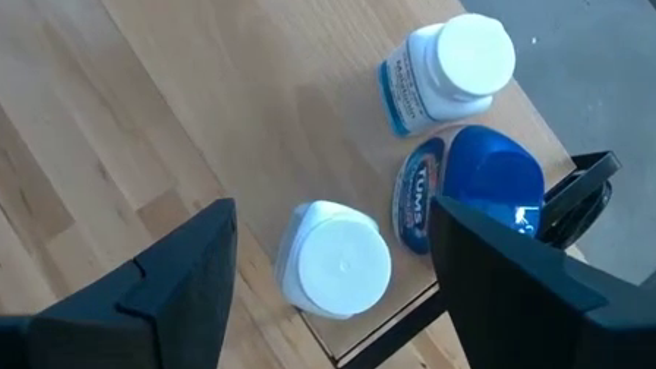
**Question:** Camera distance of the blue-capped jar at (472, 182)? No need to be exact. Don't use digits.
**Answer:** twenty centimetres

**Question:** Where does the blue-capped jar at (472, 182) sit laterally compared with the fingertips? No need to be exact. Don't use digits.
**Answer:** seven centimetres right

